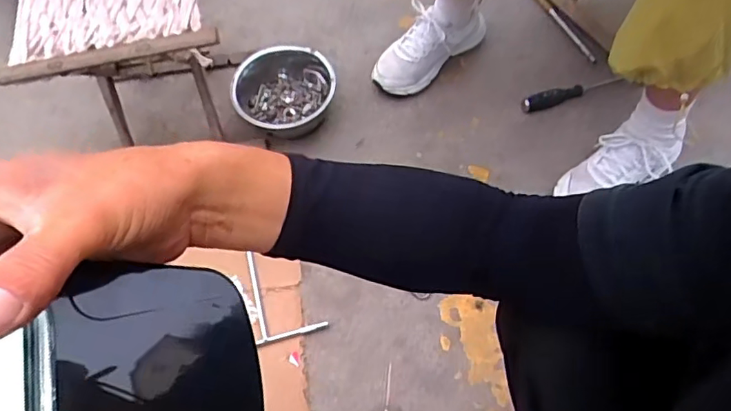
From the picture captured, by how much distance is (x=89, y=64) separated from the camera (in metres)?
0.75

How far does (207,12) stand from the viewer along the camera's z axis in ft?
3.67

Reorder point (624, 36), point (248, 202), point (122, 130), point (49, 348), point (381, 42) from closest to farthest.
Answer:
point (49, 348), point (248, 202), point (624, 36), point (122, 130), point (381, 42)

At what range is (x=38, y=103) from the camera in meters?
1.06

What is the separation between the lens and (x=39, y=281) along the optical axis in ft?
0.65

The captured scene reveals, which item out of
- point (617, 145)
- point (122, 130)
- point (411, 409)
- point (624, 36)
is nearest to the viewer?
point (624, 36)

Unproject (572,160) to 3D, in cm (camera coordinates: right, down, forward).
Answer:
(35.4, -7.7, 94.0)

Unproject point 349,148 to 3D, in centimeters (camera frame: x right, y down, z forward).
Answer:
(-2.7, -10.0, 97.0)

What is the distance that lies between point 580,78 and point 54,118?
0.98 m

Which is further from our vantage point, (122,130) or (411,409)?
(122,130)

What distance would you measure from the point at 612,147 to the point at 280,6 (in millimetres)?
692

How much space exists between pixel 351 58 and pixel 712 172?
82.7cm

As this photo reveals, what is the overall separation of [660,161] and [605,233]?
2.072 ft

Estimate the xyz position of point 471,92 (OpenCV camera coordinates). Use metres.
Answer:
(0.199, -0.213, 1.034)

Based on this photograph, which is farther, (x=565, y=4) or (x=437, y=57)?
(x=565, y=4)

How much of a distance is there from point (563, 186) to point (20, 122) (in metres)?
1.01

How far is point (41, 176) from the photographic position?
23.9 centimetres

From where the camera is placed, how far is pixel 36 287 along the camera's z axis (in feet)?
0.64

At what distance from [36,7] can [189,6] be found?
0.24 metres

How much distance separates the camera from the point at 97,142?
1.04 m

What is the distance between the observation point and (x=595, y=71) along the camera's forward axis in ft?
3.43

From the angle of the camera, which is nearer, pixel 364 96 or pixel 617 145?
pixel 617 145

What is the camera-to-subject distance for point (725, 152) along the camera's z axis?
0.99 metres
